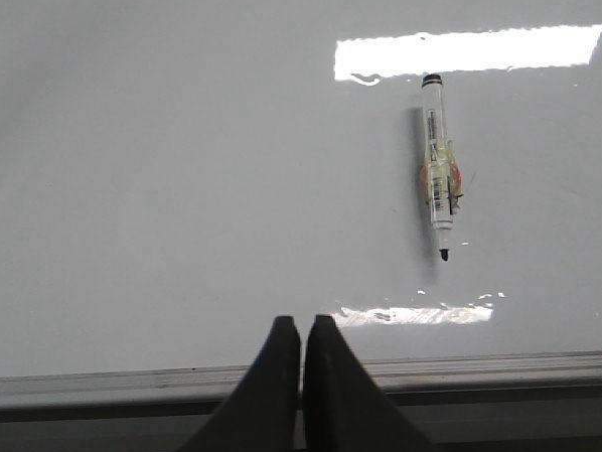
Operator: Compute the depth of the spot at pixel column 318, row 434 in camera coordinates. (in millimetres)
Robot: 84
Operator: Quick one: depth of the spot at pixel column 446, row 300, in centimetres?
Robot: 34.4
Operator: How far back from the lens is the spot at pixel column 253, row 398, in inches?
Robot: 3.1
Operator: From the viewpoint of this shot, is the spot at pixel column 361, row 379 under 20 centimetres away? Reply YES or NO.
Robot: YES
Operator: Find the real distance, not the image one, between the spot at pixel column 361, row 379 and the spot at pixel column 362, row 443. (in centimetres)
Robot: 1.9
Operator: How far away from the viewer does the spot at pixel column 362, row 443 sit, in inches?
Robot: 2.7
